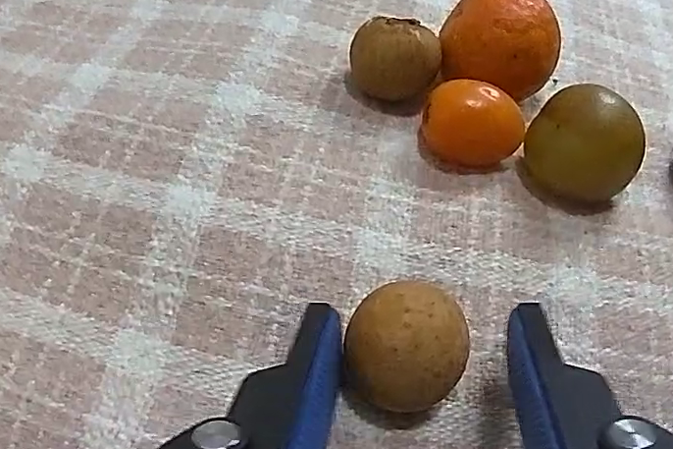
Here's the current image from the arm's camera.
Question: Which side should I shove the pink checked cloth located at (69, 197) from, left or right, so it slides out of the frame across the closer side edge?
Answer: right

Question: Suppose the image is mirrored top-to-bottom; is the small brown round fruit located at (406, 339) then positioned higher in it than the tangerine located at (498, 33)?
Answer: yes

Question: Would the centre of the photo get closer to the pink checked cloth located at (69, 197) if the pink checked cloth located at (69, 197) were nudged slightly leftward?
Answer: no

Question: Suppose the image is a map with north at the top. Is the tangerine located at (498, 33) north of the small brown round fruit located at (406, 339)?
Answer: yes

